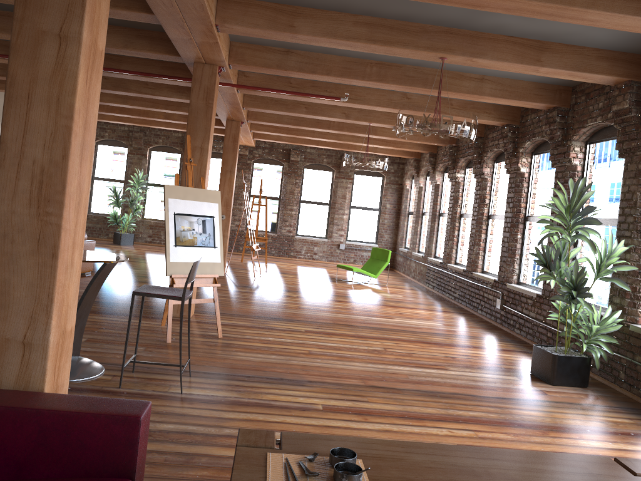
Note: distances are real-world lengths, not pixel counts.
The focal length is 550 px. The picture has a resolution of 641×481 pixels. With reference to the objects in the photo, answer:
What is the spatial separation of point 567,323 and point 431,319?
285 centimetres

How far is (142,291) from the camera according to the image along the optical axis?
4.15 m

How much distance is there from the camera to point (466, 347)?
6779 mm

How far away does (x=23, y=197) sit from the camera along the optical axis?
2308 mm

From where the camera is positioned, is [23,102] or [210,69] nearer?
[23,102]

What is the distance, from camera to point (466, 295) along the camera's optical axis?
10.1 m

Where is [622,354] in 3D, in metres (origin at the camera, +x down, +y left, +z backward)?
(1.41, -3.04, -5.58)

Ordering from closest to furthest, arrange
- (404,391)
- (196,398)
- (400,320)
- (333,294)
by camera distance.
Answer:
(196,398) → (404,391) → (400,320) → (333,294)

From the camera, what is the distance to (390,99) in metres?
8.36

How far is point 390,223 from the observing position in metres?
16.3

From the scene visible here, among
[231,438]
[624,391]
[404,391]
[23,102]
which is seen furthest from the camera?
[624,391]

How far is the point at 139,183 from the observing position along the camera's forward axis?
1494 centimetres

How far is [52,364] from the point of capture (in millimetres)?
2373

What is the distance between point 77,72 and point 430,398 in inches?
146

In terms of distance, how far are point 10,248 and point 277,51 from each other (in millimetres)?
4993

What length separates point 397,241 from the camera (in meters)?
16.1

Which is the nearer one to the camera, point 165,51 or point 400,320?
point 165,51

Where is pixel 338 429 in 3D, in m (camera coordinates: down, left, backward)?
(1.46, -0.12, -3.76)

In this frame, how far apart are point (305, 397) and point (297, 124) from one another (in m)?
7.58

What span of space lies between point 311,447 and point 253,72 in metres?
6.82

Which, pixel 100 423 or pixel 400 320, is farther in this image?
pixel 400 320

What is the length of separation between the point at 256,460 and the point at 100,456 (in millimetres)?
633

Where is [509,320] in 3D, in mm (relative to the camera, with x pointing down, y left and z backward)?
(1561, -2803, -8207)
